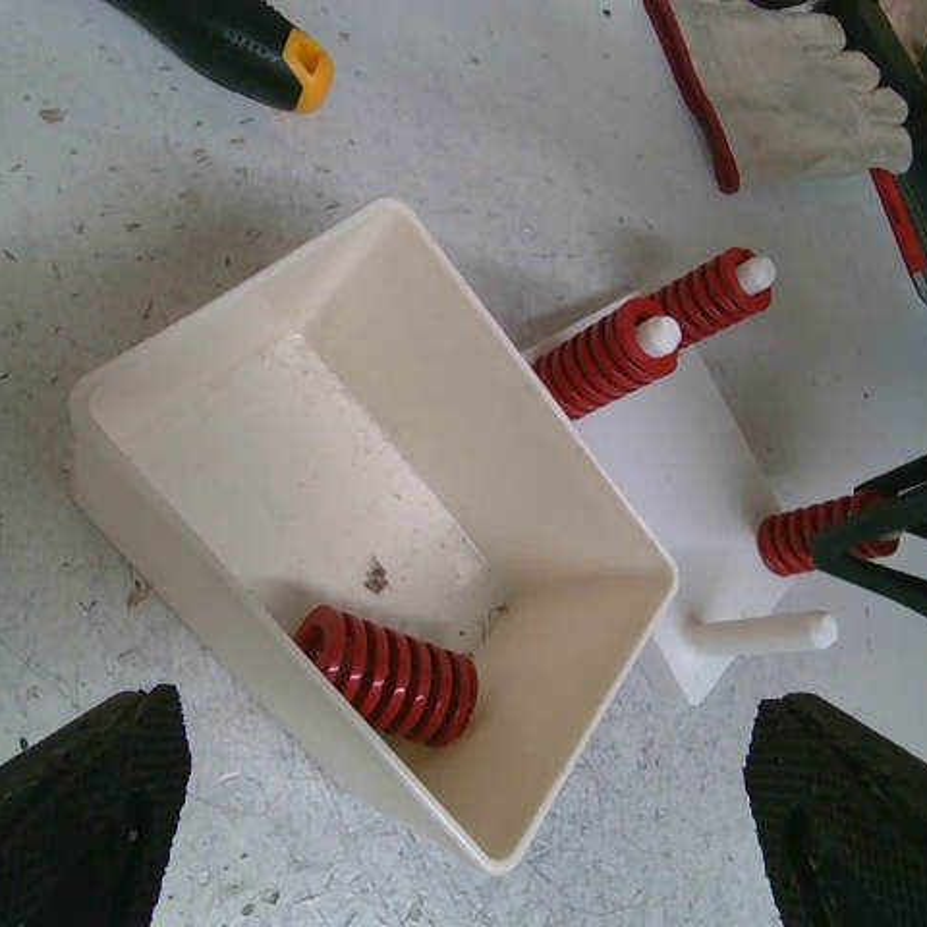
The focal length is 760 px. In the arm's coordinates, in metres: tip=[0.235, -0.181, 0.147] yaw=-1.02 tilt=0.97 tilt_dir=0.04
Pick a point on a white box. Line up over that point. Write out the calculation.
White box: at (337, 420)
Spot straight below the gripper: (183, 744)
Gap right in the image ≈ 0.037 m
Gap up in the image ≈ 0.106 m
Image right, in the arm's axes = (cos(yaw), sin(yaw)) = (cos(-1.02), sin(-1.02)) = (0.523, -0.852)
Image up, in the arm's axes = (-sin(yaw), cos(yaw)) = (0.852, 0.523)
Move = gap right × image right + gap up × image up = 0.037 × (0.523, -0.852) + 0.106 × (0.852, 0.523) = (0.110, 0.024) m
Target = tip + move = (0.235, -0.181) + (0.110, 0.024) = (0.345, -0.157) m
Length of the move = √(0.110² + 0.024²) = 0.113 m
Lined up already (within 0.02 m)? 0.113 ≥ 0.02, so no
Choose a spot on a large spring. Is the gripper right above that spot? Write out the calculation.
Large spring: at (603, 362)
Spot straight below the gripper: (183, 744)
Gap right in the image ≈ 0.115 m
Gap up in the image ≈ 0.128 m
Image right, in the arm's axes = (cos(yaw), sin(yaw)) = (cos(-1.02), sin(-1.02)) = (0.523, -0.852)
Image up, in the arm's axes = (-sin(yaw), cos(yaw)) = (0.852, 0.523)
Move = gap right × image right + gap up × image up = 0.115 × (0.523, -0.852) + 0.128 × (0.852, 0.523) = (0.169, -0.031) m
Target = tip + move = (0.235, -0.181) + (0.169, -0.031) = (0.404, -0.212) m
Length of the move = √(0.169² + (-0.031)²) = 0.172 m
Lined up (within 0.02 m)? 0.172 ≥ 0.02, so no
